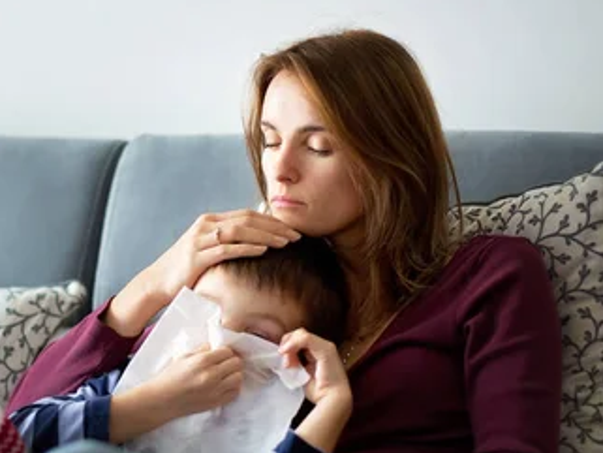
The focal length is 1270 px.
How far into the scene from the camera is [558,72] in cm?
212

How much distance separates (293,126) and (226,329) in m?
0.28

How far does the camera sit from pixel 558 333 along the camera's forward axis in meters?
1.50

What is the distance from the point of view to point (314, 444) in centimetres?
144

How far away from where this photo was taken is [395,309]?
1634 millimetres

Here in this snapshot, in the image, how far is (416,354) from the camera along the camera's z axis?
1.55 m

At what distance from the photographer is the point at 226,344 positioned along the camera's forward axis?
5.04 feet

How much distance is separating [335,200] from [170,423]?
0.36m

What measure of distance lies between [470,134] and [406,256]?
1.02ft

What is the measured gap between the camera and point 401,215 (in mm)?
1633

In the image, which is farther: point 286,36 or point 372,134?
point 286,36

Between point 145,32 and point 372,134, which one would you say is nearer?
point 372,134

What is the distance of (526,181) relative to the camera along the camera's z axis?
1802 mm

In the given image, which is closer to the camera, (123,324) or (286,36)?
(123,324)

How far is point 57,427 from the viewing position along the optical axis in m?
1.53

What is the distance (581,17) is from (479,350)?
809 millimetres

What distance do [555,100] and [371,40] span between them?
22.0 inches

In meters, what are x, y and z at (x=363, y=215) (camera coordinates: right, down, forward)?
(0.08, -0.01, 1.68)

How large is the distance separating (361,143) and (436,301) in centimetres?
22

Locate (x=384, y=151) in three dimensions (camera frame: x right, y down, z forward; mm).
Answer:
(104, -95, 1623)

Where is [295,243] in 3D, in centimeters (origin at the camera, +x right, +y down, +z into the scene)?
(-1, 2, 163)
